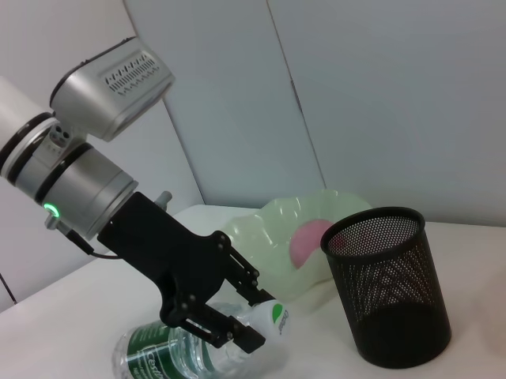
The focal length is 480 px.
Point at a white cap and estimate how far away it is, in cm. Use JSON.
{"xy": [269, 317], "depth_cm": 37.5}
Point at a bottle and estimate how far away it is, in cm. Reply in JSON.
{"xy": [153, 350], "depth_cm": 41.7}
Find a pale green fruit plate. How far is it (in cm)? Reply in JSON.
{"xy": [261, 236], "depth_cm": 65.7}
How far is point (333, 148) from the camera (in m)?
0.666
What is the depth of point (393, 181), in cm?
61.1
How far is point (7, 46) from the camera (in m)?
0.796
